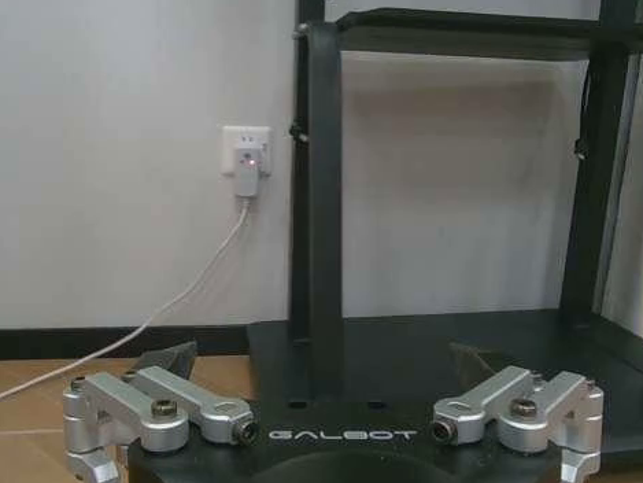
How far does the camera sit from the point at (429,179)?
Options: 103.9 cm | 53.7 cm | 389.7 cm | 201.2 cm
103.9 cm
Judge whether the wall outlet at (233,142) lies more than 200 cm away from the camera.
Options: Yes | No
No
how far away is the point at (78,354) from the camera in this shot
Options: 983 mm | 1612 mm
983 mm
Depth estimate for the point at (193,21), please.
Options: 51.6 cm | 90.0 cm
90.0 cm
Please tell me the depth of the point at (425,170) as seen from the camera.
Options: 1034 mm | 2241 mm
1034 mm
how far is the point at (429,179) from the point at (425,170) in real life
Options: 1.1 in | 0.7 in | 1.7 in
0.7 in
